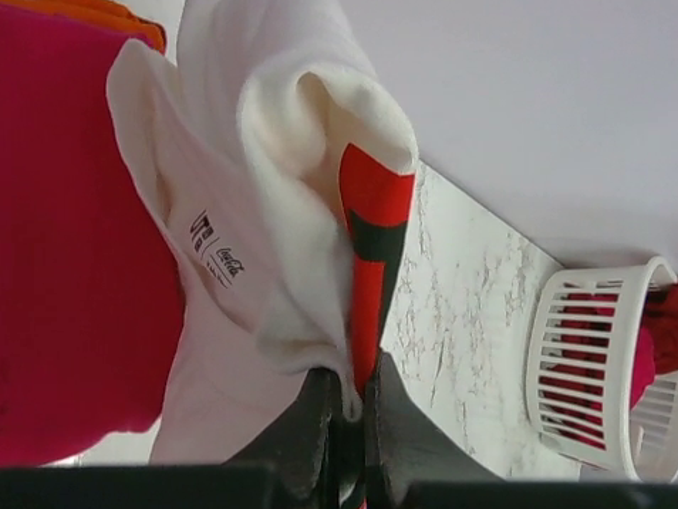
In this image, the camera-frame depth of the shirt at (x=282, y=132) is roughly 0.120 m.
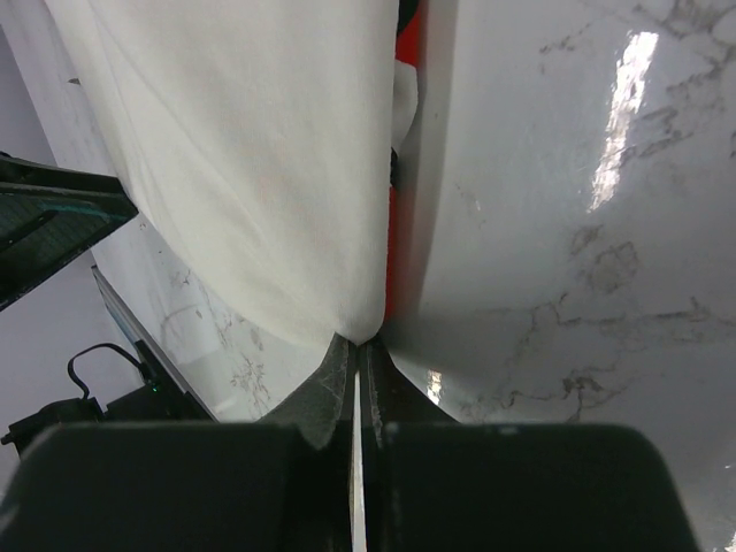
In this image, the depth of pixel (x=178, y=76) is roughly 0.150 m.
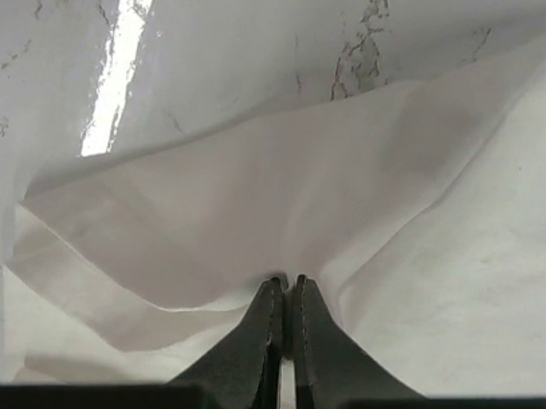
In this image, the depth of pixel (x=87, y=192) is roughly 0.215 m.
